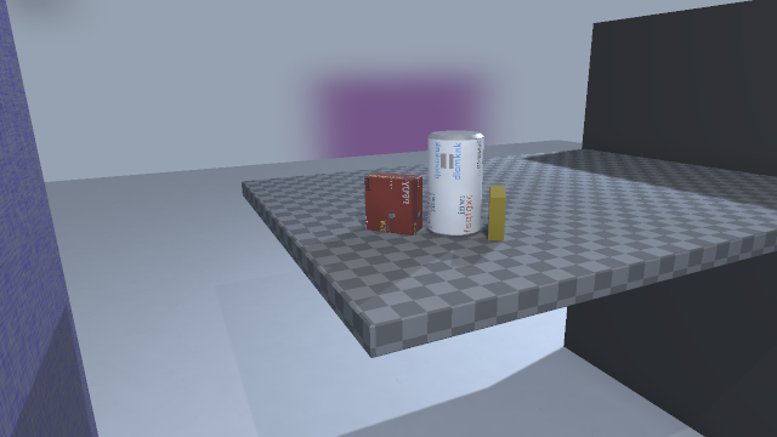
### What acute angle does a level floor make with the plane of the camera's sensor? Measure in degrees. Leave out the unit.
74

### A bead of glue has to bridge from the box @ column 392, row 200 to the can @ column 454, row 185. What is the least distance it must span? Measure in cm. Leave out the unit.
0.7

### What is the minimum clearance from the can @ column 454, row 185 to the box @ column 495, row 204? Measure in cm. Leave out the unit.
0.9

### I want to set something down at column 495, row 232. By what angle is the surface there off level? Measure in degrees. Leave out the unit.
90

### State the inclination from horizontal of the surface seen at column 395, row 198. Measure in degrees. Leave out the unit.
90

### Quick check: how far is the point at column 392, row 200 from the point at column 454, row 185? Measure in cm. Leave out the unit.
8.0

